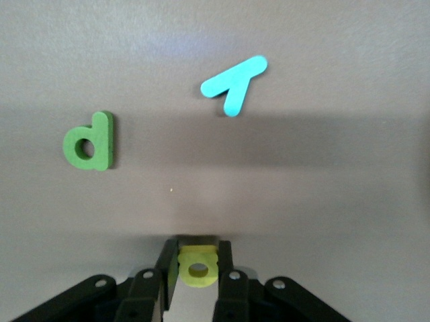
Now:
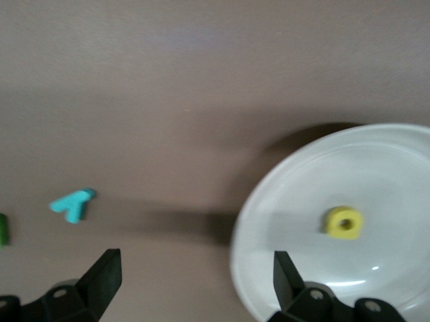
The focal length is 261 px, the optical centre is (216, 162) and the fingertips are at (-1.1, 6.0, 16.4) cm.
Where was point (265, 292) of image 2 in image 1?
out of view
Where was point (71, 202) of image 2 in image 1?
[237, 78]
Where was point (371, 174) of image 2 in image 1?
out of view
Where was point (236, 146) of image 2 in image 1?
out of view
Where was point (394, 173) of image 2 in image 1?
out of view
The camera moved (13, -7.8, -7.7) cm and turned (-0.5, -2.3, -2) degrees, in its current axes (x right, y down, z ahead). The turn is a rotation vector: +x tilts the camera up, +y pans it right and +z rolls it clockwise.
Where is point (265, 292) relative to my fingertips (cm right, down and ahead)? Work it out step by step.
In image 1: out of view, so can't triangulate
Estimated depth ~ 22.0 cm
Right of the camera ~ 4.2 cm
Down from the camera ~ 11.2 cm
From the fingertips = (right, down, depth) - fingertips = (4.2, 11.2, 22.0) - (-1.1, 6.0, 16.4) = (5.3, 5.2, 5.6) cm
Is that point where the fingertips would close? no
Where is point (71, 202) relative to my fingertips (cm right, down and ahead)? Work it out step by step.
In image 1: (237, 78)
Lens distortion: small
Without the rotation = (237, 78) rotated by (0.5, 2.3, 2) degrees = (251, 76)
Parallax in x = 251 - 71 = 180 px
Pixels from centre = 251 - 216 = 35 px
Depth = (focal length * move right - pixels from centre * move ahead) / parallax = (261 * 13 - 35 * (-7.7)) / 180 = (3393 - (-269.5)) / 180 = 3662.5 / 180 = 20.3 cm
Right of the camera ~ -11.4 cm
Down from the camera ~ 3.2 cm
From the fingertips = (right, down, depth) - fingertips = (-11.4, 3.2, 20.3) - (-1.1, 6.0, 16.4) = (-10.3, -2.8, 3.9) cm
Is that point where the fingertips would close? no
